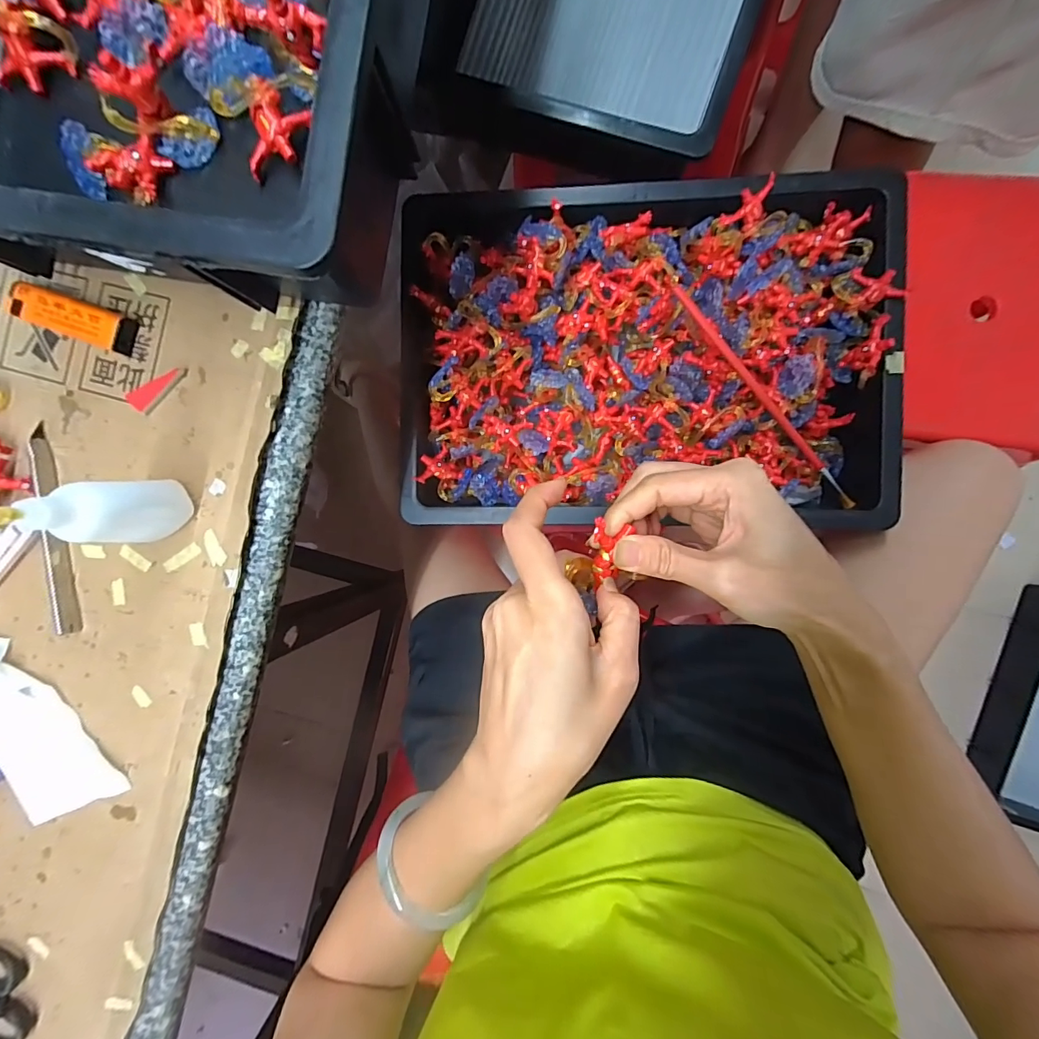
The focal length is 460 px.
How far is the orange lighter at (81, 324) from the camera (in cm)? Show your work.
Endpoints: (8, 295), (136, 340)
Physical size ≈ 8.5 cm
Size in the image = √((136 - 8)² + (340 - 295)²) = 136 px
Distance = focal length · physical size / size in the image = 460 · 8.5 / 136 = 28.8 cm
